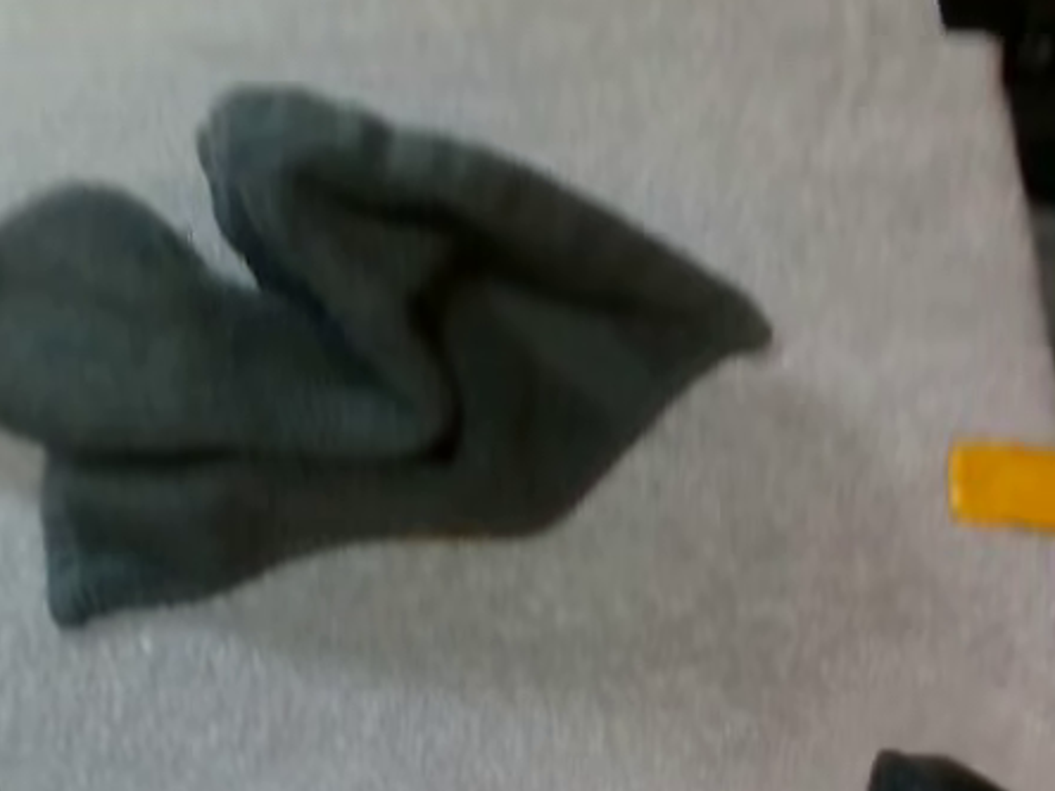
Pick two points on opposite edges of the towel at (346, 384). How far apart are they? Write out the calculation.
Real size ~ 13.6 cm
Edge pixels: (206, 122), (425, 533)
Size in the image = sqrt((425 - 206)**2 + (533 - 122)**2) = 466 px
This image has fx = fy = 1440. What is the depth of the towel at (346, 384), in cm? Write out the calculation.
Distance = focal length * real size / size in the image = 1440 * 13.6 / 466 = 42.0 cm
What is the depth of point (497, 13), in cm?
57.6
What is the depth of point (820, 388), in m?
0.464
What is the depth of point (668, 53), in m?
0.551
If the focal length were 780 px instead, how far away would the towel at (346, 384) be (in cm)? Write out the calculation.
Distance = focal length * real size / size in the image = 780 * 13.6 / 466 = 22.8 cm
